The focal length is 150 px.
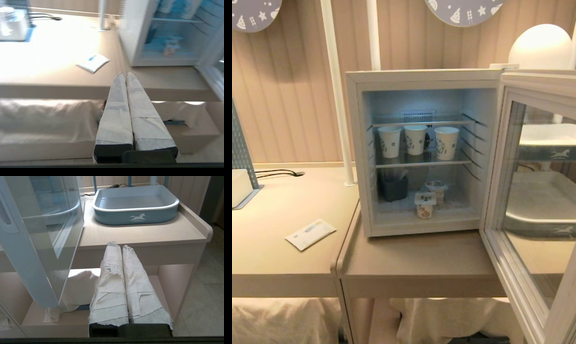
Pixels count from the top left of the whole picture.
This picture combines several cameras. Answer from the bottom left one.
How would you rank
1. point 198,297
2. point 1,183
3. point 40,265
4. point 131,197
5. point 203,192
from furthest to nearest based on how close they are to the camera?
1. point 198,297
2. point 203,192
3. point 131,197
4. point 40,265
5. point 1,183

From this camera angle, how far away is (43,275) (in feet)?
0.753

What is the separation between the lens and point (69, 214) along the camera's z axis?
39.8 centimetres

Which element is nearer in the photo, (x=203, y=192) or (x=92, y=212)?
(x=92, y=212)

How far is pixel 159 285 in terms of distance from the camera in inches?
38.57

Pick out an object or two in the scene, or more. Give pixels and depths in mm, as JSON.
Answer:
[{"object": "blue-grey tray", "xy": [137, 213], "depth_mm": 549}]

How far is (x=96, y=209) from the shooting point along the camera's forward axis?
1.881ft

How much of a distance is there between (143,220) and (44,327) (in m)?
0.751

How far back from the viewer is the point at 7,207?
0.164m

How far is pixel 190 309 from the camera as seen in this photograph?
1290 millimetres

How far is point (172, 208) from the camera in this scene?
21.81 inches

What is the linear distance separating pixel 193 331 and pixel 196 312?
171mm

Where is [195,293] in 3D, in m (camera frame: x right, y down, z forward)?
(0.756, 0.303, 1.401)

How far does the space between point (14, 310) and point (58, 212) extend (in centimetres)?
69.7

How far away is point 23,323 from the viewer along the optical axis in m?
0.819

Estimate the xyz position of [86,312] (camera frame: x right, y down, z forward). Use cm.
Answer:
(-14.5, 29.2, 84.2)

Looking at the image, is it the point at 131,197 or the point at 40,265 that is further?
the point at 131,197

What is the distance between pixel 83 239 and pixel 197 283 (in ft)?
4.493
